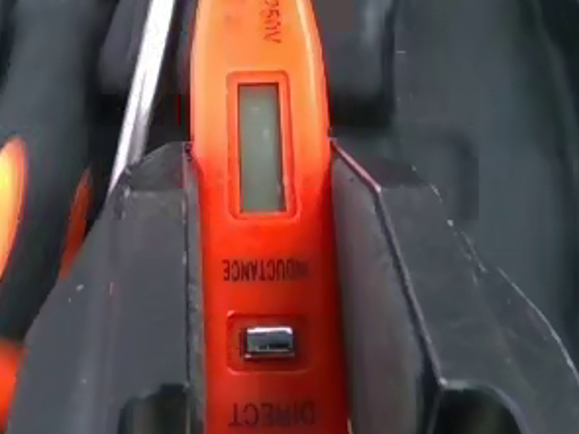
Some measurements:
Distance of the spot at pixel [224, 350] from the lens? Approx. 8.6 centimetres.
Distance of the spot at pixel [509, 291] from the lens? Approx. 7.0 centimetres.
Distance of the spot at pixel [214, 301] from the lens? Approx. 8.7 centimetres.
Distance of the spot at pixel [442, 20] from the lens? Approx. 15.9 centimetres.
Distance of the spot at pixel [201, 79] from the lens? Approx. 9.2 centimetres.
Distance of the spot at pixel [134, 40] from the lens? Approx. 14.7 centimetres.
